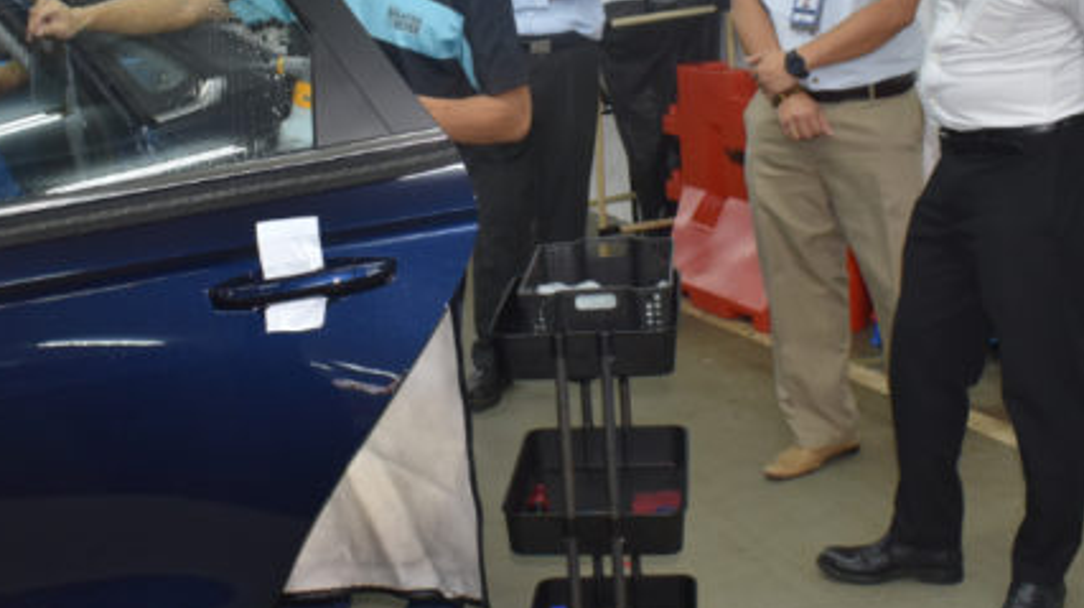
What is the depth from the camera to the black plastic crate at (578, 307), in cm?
188.1
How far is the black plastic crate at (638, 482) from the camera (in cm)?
205.0
